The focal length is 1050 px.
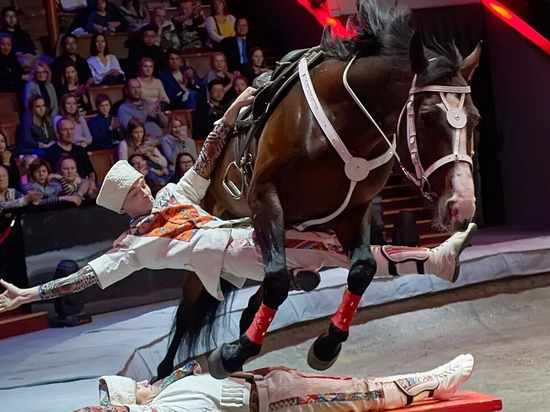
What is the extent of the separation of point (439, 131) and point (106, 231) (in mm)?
5061

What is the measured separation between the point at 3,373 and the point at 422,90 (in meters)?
3.33

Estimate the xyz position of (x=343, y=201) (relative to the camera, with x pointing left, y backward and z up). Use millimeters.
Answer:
(-269, -4102, 19)

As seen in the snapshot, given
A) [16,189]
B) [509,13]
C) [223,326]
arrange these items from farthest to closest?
[509,13], [16,189], [223,326]

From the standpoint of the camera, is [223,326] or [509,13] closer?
[223,326]

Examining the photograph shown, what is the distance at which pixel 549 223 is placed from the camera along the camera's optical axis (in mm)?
11498

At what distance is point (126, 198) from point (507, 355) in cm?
292

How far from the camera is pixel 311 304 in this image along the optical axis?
7245 mm

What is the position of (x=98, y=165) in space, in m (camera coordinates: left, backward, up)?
(1.50, -9.07, 0.34)

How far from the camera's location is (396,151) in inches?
152

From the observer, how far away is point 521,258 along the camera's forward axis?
8144 millimetres

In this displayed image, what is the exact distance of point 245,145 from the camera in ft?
14.9

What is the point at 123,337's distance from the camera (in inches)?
230

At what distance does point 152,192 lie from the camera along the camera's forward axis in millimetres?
8568

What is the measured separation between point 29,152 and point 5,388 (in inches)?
168

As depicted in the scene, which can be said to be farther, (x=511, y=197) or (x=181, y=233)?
(x=511, y=197)

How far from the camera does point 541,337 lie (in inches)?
265

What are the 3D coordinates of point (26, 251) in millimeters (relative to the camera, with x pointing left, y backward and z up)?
(1842, -7863, -336)

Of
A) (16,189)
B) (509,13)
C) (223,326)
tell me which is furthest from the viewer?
(509,13)

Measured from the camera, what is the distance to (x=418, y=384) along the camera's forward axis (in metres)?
3.93

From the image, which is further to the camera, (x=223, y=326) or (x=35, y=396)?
(x=223, y=326)

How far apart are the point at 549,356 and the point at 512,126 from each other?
6.04 meters

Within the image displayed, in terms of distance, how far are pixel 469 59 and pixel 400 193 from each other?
26.7 feet
